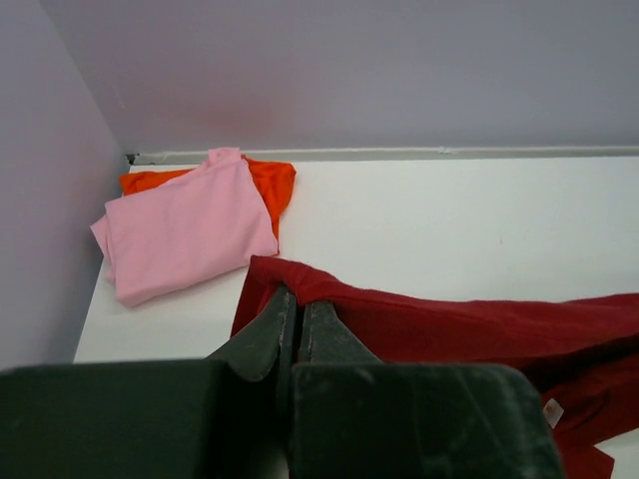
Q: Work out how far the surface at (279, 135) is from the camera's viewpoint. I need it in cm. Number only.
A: 73
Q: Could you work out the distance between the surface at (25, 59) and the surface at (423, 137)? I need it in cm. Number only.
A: 63
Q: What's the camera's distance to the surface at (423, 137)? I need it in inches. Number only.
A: 30
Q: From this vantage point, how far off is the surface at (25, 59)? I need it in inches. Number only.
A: 19
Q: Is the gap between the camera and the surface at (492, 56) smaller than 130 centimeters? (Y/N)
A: Y.
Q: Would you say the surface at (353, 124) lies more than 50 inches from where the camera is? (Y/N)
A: N.
